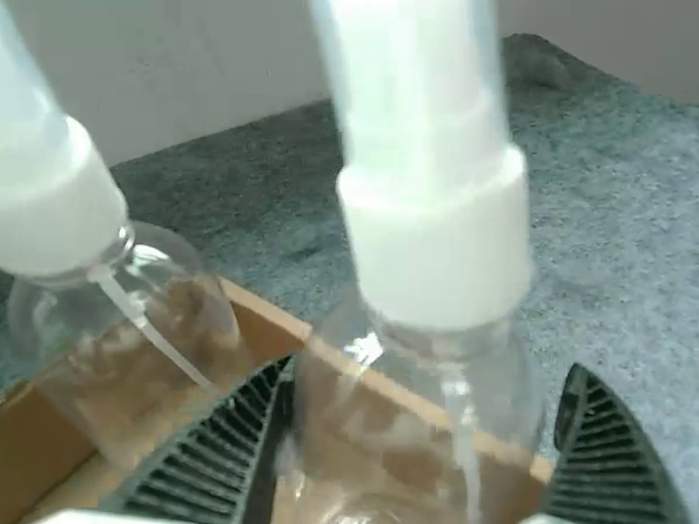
> From the camera, how far is pixel <86, 522>? Roughly is fine.
70 millimetres
> What margin of depth does pixel <167, 205> have over pixel <59, 295>? Roughly is fine.
191 millimetres
> How far apart, point to point, are pixel <660, 400> and pixel <167, 205>? Roughly is fine.
243 millimetres
